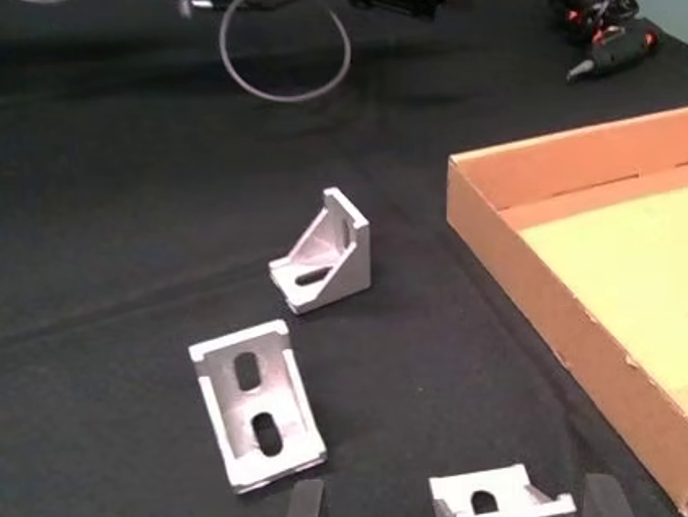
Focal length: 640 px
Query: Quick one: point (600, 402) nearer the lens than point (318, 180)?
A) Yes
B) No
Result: A
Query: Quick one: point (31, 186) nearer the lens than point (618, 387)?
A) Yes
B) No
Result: B
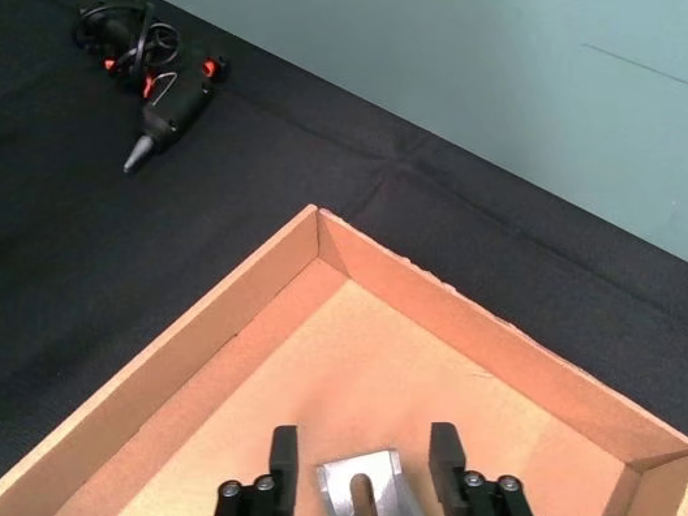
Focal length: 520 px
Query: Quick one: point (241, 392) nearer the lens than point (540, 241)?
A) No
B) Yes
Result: B
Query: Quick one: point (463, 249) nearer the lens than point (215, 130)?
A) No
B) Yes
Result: B
